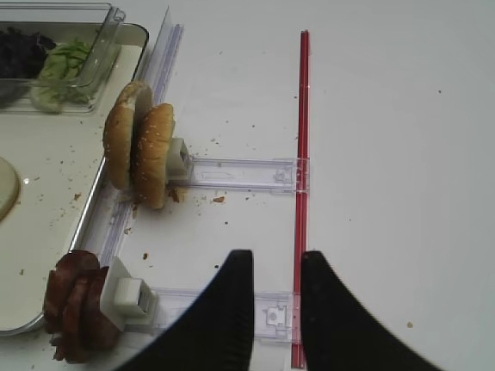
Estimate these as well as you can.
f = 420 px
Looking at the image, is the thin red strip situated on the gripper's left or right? To grasp the thin red strip, the jaws have to slide right.
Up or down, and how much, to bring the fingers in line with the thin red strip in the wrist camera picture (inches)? The tool-frame vertical offset from the gripper line to the thin red strip comes out to 7 inches down.
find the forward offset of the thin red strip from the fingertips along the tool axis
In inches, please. Looking down the gripper's axis, the fingertips are behind the thin red strip by 6 inches.
